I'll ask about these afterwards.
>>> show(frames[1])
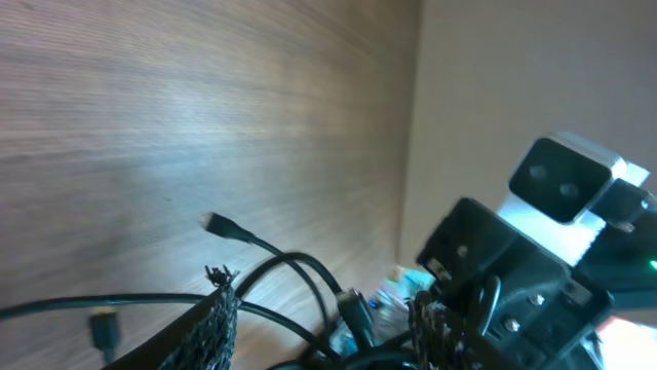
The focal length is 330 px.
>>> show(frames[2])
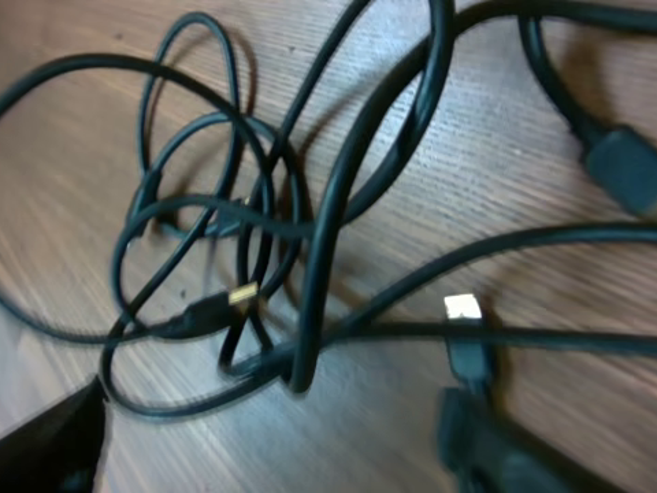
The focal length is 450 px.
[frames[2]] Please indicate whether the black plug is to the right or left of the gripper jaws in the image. right
